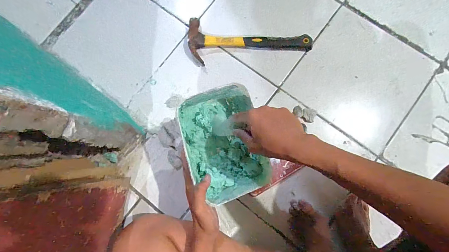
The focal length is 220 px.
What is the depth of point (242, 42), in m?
0.580
